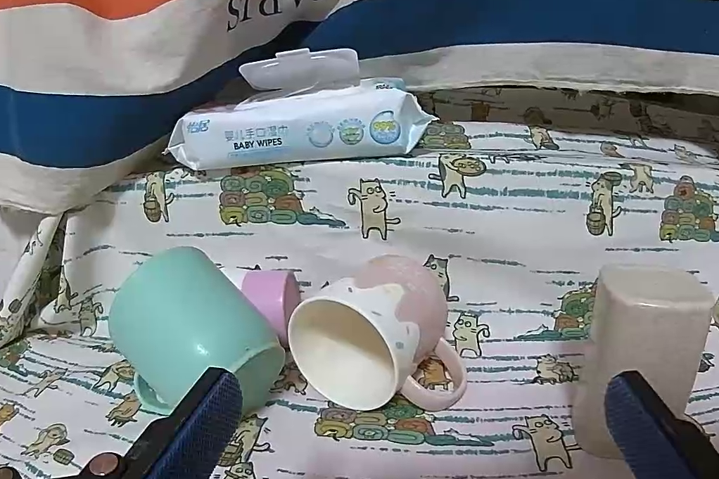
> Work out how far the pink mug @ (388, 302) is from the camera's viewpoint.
roughly 25.8 cm
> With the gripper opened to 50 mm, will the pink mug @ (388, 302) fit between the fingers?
no
